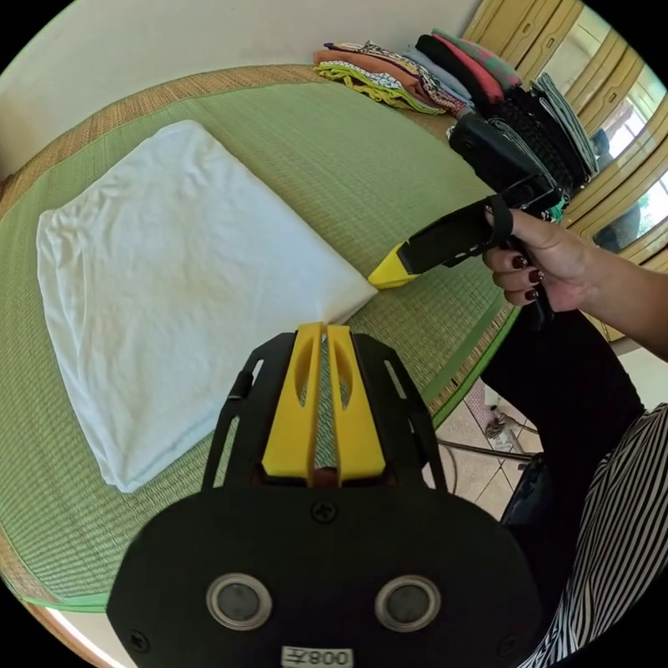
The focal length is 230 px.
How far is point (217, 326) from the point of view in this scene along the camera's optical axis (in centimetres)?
18.4

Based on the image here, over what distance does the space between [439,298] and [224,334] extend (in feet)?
0.761

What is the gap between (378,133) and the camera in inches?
14.92

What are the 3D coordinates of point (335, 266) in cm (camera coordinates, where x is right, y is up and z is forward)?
(0.2, 6.4, 21.7)

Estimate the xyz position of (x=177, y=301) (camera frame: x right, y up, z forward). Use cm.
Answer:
(-14.1, 3.0, 18.1)

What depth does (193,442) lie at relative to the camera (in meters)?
0.151

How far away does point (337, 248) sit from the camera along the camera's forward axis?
242 mm

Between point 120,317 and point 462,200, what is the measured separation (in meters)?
0.525

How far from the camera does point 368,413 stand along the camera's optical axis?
0.077 m

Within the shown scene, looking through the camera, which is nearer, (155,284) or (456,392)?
(155,284)

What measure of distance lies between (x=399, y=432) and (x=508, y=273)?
0.625 feet

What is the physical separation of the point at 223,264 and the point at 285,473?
0.660 feet

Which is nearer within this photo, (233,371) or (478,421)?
(233,371)

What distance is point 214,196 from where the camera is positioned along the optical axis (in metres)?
0.226

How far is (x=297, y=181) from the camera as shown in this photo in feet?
0.869

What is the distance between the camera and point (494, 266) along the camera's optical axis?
175 mm

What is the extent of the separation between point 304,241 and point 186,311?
5.15 inches

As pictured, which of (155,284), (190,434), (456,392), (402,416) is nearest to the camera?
(402,416)

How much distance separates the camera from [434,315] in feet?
0.812

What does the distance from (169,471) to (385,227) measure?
0.338 metres

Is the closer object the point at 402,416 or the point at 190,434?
the point at 402,416

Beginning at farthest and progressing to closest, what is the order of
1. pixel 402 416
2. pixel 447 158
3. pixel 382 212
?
pixel 447 158 > pixel 382 212 > pixel 402 416

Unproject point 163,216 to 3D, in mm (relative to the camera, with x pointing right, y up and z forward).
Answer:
(-192, 135, 204)
